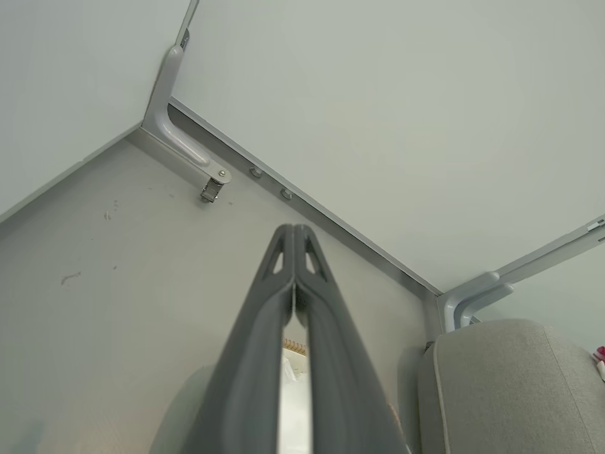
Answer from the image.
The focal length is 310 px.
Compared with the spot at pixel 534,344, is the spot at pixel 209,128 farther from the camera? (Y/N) Y.
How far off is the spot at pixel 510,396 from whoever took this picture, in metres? 0.498 m or so.
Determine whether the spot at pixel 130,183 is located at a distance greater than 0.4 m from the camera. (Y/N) Y.
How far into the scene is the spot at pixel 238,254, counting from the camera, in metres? Maybe 0.621 m.
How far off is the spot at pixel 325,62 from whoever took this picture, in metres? It's roughly 0.551 m from the lens.
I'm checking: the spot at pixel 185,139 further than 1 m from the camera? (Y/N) N.
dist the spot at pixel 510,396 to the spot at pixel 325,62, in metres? My estimate is 0.631 m.
